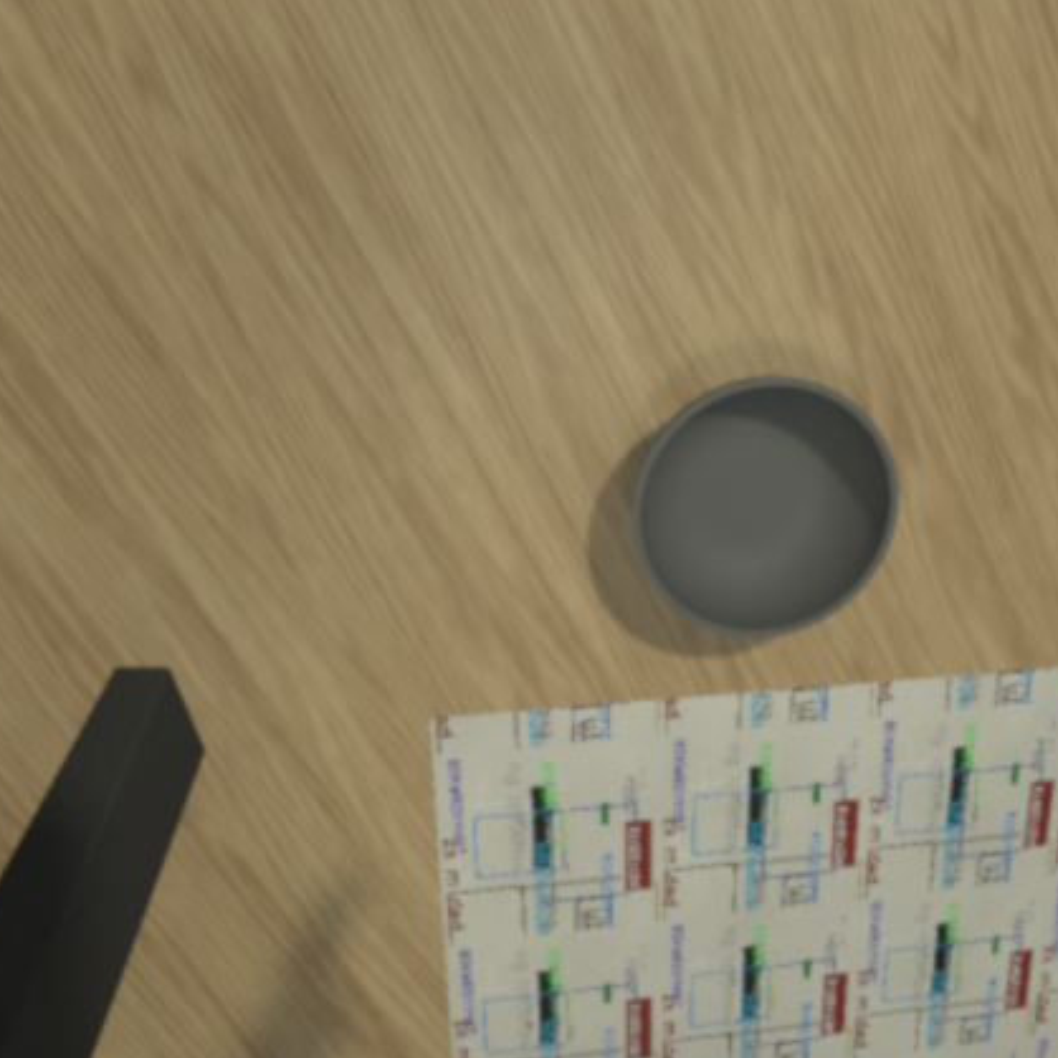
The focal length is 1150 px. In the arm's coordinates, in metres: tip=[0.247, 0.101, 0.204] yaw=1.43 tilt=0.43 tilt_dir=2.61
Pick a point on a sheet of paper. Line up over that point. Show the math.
Sheet of paper: pixel (780, 902)
Where the gripper would land: (522, 320)
Offset right in the picture ≈ 0.094 m
Offset up in the picture ≈ -0.241 m
Picture right, in the arm's axes = (cos(yaw), sin(yaw)) = (cos(1.43), sin(1.43)) = (0.140, 0.990)
Picture up, in the arm's axes = (-sin(yaw), cos(yaw)) = (-0.990, 0.140)
Move = offset right × picture right + offset up × picture up = 0.094 × (0.140, 0.990) + (-0.241) × (-0.990, 0.140) = (0.252, 0.059) m
Goal = tip + move = (0.247, 0.101) + (0.252, 0.059) = (0.499, 0.160) m
Distance to move = √(0.252² + 0.059²) = 0.259 m
Already lined up (within 0.02 m)? 0.259 ≥ 0.02, so no
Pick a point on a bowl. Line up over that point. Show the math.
Bowl: pixel (765, 507)
Where the gripper would land: (522, 320)
Offset right in the picture ≈ 0.083 m
Offset up in the picture ≈ -0.069 m
Picture right, in the arm's axes = (cos(yaw), sin(yaw)) = (cos(1.43), sin(1.43)) = (0.140, 0.990)
Picture up, in the arm's axes = (-sin(yaw), cos(yaw)) = (-0.990, 0.140)
Move = offset right × picture right + offset up × picture up = 0.083 × (0.140, 0.990) + (-0.069) × (-0.990, 0.140) = (0.080, 0.073) m
Goal = tip + move = (0.247, 0.101) + (0.080, 0.073) = (0.327, 0.174) m
Distance to move = √(0.080² + 0.073²) = 0.108 m
Already lined up (within 0.02 m)? 0.108 ≥ 0.02, so no
